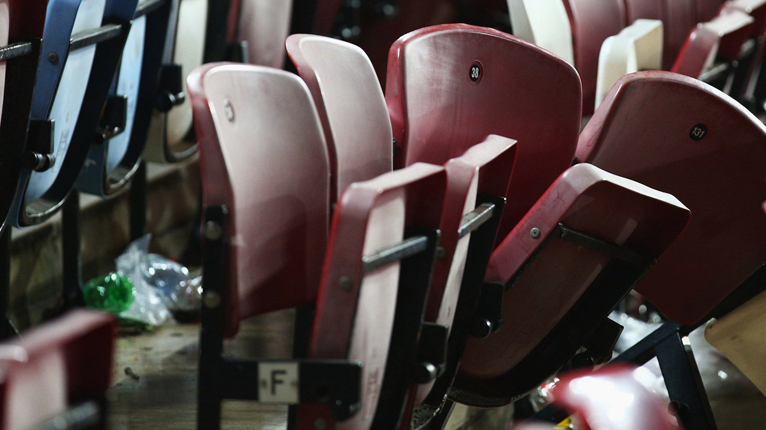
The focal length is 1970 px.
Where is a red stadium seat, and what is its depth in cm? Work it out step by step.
Pixel: (680, 167)
Opposite edges: (651, 72), (732, 290)
Size in the image = sqrt((732 - 651)^2 + (290 - 72)^2) = 233 px
True size: about 39.4 cm
Depth = focal length * true size / size in the image = 1970 * 39.4 / 233 = 333.1 cm
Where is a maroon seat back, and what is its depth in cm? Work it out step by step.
Pixel: (263, 183)
Opposite edges: (247, 64), (279, 308)
Size in the image = sqrt((279 - 247)^2 + (308 - 64)^2) = 246 px
True size: about 36.8 cm
Depth = focal length * true size / size in the image = 1970 * 36.8 / 246 = 294.7 cm
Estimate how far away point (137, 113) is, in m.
3.778
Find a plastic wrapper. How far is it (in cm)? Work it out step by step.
Pixel: (145, 287)
Opposite edges: (87, 283), (200, 292)
Size in the image = sqrt((200 - 87)^2 + (292 - 283)^2) = 113 px
True size: about 23.1 cm
Depth = focal length * true size / size in the image = 1970 * 23.1 / 113 = 402.7 cm
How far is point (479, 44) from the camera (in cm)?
330.9
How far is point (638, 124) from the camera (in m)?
3.300
